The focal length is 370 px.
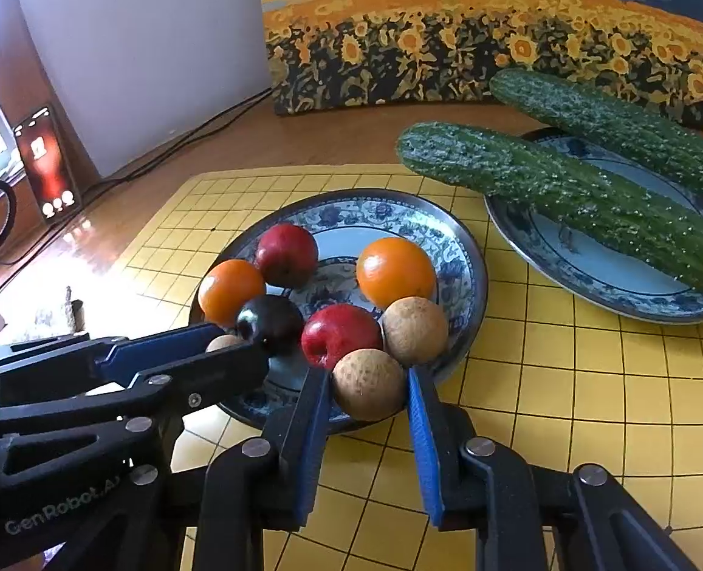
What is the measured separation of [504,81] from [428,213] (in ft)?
0.424

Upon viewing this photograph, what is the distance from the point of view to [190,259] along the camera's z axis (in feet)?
0.804

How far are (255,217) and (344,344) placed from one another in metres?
0.156

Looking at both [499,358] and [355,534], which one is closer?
[355,534]

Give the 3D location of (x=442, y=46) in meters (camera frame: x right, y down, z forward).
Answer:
(0.085, -0.232, 0.301)

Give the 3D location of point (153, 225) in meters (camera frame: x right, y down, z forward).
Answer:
(-0.176, -0.052, 0.295)

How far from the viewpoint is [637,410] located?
4.42 inches

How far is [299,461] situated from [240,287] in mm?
107

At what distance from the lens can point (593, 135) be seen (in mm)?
185

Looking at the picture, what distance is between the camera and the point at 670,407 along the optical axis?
107mm

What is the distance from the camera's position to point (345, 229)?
0.217 metres

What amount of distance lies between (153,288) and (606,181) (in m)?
0.271

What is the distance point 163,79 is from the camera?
40.8 cm

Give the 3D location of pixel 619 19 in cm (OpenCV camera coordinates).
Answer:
(25.1, -25.4, 21.7)

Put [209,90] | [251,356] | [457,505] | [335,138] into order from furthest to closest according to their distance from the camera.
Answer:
[209,90]
[335,138]
[251,356]
[457,505]

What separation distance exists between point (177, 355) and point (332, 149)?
23.1cm

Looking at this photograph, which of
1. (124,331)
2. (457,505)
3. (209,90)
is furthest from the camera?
(209,90)

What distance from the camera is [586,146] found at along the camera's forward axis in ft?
0.701

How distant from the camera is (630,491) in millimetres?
93

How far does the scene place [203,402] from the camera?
0.111 metres

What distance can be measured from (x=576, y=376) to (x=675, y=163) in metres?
0.141

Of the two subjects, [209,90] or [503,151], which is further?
[209,90]

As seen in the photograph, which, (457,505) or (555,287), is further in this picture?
(555,287)
